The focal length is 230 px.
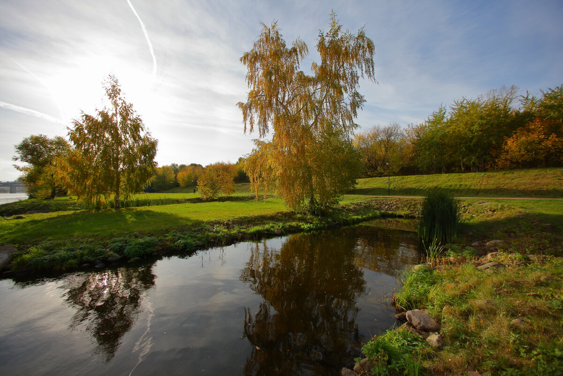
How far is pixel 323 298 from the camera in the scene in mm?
6406

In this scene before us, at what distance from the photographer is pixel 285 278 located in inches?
307

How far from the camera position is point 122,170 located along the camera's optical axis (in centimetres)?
1977

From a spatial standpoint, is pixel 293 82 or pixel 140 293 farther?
pixel 293 82

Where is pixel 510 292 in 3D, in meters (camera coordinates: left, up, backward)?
(-4.51, -2.05, -4.55)

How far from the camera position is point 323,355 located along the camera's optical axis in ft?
14.0

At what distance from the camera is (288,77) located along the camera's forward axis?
16641 millimetres

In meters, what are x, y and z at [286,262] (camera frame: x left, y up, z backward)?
(-0.20, -3.02, -9.33)

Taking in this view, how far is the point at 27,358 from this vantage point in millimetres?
4195

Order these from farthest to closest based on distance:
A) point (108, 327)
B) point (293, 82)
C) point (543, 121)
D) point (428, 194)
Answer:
point (543, 121) → point (293, 82) → point (428, 194) → point (108, 327)

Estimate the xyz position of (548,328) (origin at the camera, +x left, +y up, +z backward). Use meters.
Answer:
(-3.65, -1.92, -3.15)

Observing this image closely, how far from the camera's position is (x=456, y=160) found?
3825cm

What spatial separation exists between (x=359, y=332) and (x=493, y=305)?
2.48m

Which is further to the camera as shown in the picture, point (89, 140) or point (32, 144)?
point (32, 144)

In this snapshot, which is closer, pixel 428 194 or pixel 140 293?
pixel 140 293

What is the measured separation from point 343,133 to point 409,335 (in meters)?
14.3

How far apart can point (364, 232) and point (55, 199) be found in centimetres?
3647

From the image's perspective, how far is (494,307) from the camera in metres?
4.06

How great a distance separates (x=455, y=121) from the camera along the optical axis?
119ft

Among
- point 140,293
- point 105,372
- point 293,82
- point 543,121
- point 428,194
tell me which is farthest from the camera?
point 543,121

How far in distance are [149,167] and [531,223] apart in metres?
26.3

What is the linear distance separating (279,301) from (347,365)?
8.38 feet

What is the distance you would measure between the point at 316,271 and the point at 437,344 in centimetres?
477
